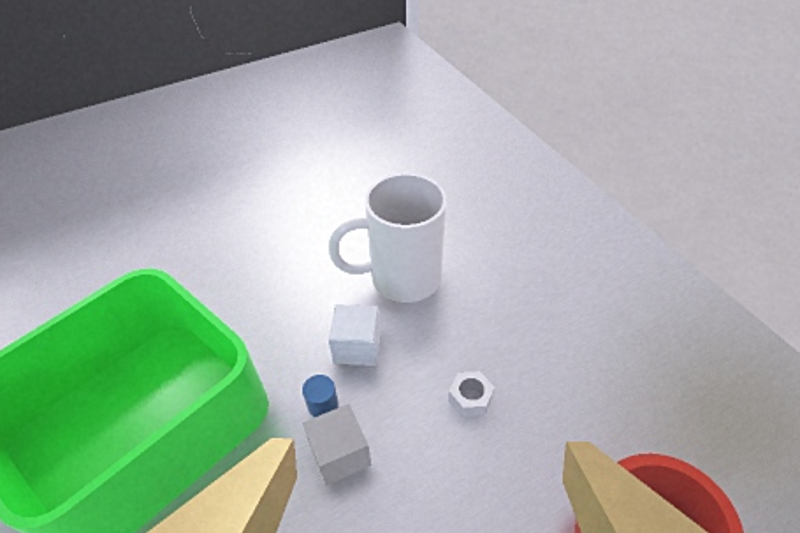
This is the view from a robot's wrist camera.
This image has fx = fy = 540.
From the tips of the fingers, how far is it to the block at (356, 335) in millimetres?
roughly 276 mm
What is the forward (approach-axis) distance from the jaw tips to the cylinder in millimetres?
roughly 232 mm
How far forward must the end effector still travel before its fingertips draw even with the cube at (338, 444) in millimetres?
roughly 189 mm
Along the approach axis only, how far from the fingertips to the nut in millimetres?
roughly 263 mm
